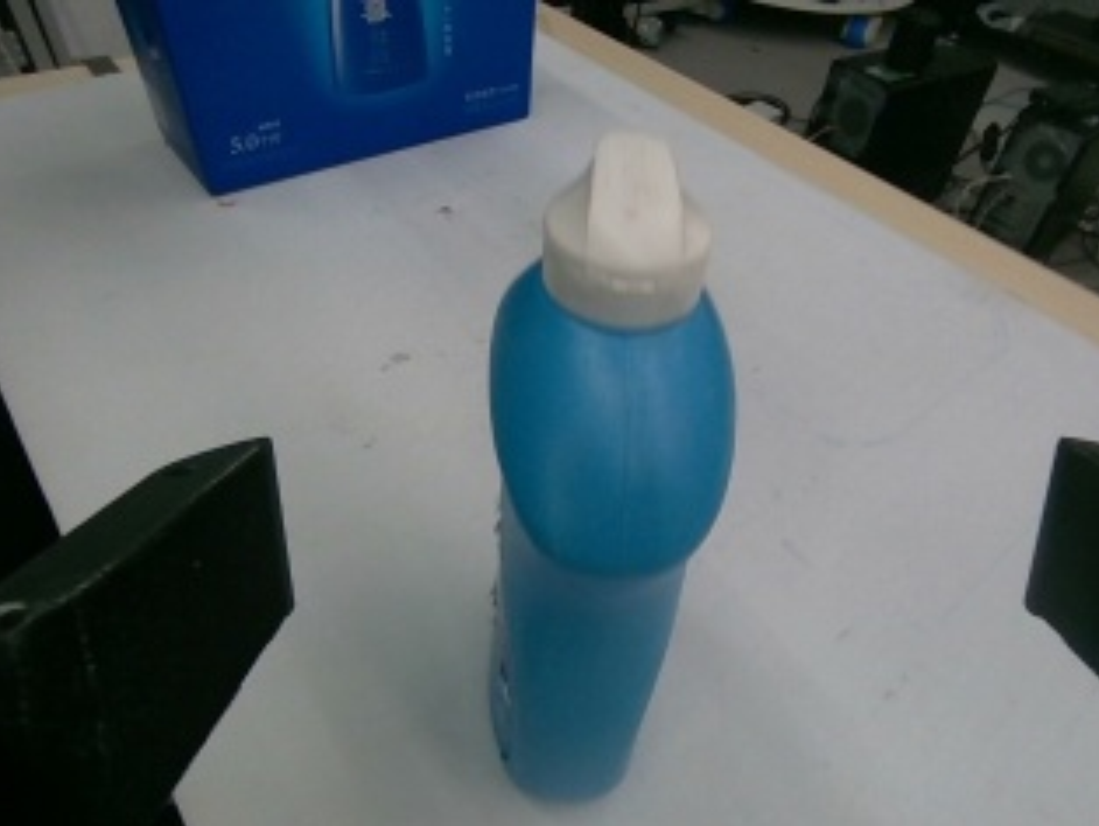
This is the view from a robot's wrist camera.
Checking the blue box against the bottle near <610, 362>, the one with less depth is the bottle.
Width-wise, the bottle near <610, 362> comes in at 1.7 in.
